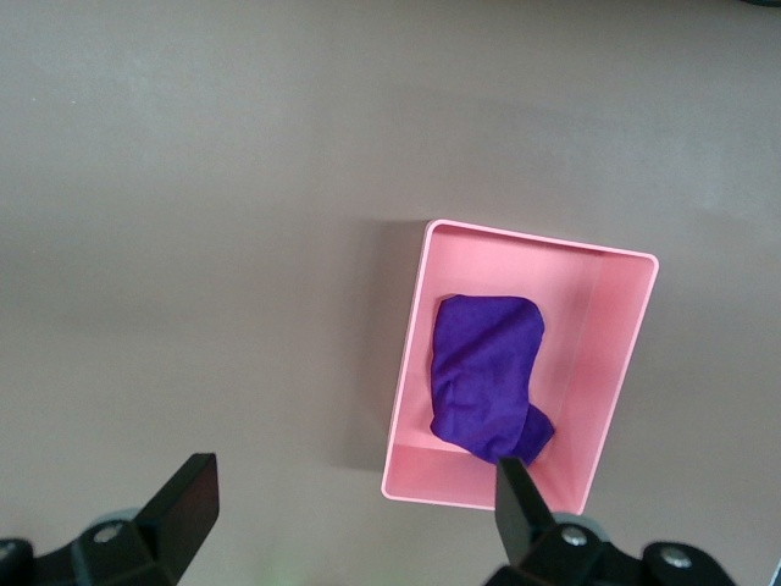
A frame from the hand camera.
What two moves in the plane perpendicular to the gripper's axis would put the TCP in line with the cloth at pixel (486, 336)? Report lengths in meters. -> 0.129 to the right, 0.039 down
